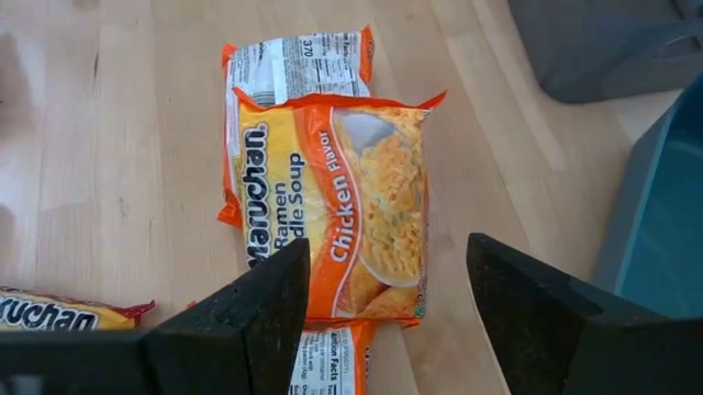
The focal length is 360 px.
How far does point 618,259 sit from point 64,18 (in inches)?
18.38

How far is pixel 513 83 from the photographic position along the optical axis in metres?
0.269

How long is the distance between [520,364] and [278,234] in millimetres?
139

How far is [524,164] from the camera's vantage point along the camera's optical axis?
9.76 inches

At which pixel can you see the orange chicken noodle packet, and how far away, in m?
[334, 209], 0.190 m

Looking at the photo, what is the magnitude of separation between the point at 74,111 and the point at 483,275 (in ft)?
1.105

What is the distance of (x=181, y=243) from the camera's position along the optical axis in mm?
245

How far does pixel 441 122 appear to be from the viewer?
0.263 meters

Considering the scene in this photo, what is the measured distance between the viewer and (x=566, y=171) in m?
0.244

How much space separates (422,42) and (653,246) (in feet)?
0.706

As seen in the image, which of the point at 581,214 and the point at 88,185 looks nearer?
the point at 581,214

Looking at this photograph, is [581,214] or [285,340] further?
[581,214]

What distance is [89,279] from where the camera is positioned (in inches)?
9.45

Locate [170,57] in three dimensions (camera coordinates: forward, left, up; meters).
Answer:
(0.299, 0.152, 0.119)

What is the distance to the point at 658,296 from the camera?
21.3cm

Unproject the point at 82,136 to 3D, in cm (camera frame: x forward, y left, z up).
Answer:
(27.8, 21.1, 4.9)

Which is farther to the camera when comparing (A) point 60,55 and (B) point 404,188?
(A) point 60,55

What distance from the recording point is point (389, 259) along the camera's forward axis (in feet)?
0.626
